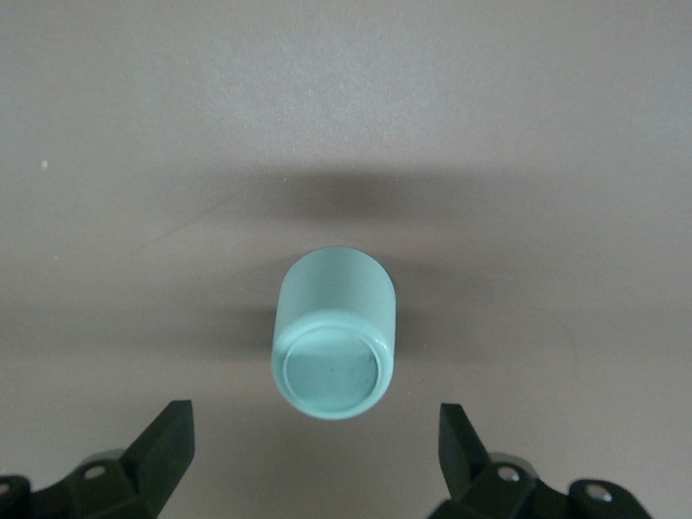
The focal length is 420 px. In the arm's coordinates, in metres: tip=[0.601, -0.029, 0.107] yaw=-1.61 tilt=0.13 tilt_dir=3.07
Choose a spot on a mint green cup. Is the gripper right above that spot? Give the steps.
Mint green cup: pixel (332, 354)
Going straight down, the gripper lands at: (325, 373)
Offset right in the image ≈ 0.004 m
Offset up in the image ≈ 0.010 m
Image right, in the arm's axes = (cos(yaw), sin(yaw)) = (cos(-1.61), sin(-1.61)) = (-0.039, -0.999)
Image up, in the arm's axes = (-sin(yaw), cos(yaw)) = (0.999, -0.039)
Move = offset right * image right + offset up * image up = 0.004 * (-0.039, -0.999) + 0.010 * (0.999, -0.039) = (0.010, -0.004) m
Target = tip + move = (0.601, -0.029) + (0.010, -0.004) = (0.611, -0.033) m
Length of the move = sqrt(0.010^2 + (-0.004)^2) = 0.011 m
Lined up (within 0.02 m)? 0.011 < 0.02, so yes
